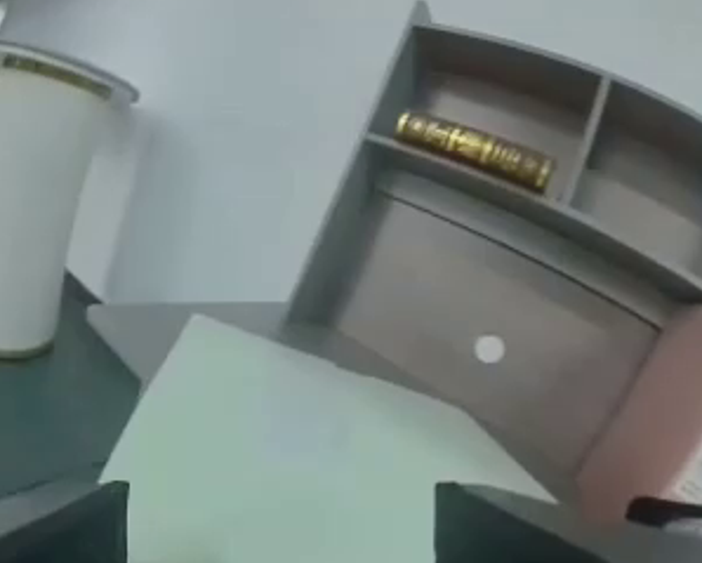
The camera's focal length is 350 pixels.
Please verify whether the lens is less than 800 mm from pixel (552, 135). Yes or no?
Yes.
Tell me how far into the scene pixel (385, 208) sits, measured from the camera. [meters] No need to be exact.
0.67 m, roughly.
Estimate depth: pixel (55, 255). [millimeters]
712 mm, roughly.
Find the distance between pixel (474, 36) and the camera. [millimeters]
It's 498 mm away.
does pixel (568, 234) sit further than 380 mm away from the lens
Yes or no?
Yes.
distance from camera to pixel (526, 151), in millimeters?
Maybe 447 mm.
